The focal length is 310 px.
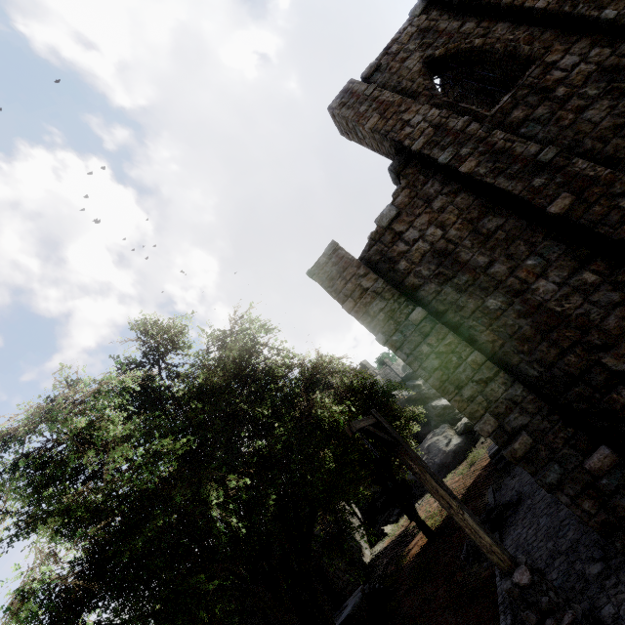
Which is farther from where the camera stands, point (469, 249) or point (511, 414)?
point (469, 249)

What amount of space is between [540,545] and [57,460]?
487 inches

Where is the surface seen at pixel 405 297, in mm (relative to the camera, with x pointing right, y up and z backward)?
(2436, 395, -8164)

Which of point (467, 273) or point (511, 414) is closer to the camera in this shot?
point (511, 414)

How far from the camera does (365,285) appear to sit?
28.7 ft

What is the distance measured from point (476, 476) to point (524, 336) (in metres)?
18.6

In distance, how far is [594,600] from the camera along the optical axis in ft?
18.2

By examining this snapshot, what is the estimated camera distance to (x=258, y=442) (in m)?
8.57

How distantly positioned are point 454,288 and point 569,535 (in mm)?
6713

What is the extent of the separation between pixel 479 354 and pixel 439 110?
697cm

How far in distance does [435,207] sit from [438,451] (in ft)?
95.5

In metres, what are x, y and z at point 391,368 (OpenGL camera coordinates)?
(15.35, -10.97, -61.03)

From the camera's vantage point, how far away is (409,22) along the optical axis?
10727mm

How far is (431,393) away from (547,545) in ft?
98.2

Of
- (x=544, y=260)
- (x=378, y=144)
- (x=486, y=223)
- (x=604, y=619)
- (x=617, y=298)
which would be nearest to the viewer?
(x=604, y=619)

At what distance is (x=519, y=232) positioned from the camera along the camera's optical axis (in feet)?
24.7

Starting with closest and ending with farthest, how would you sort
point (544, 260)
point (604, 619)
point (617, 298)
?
point (604, 619) → point (617, 298) → point (544, 260)

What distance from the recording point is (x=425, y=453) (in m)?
32.0

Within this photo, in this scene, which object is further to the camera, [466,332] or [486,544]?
[466,332]

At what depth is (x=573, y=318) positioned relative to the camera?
6.68m

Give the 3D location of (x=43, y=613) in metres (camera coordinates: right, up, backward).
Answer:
(-4.53, -5.08, -5.27)

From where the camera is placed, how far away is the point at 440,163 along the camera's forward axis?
854cm

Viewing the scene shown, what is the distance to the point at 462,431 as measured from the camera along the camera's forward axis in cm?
3014
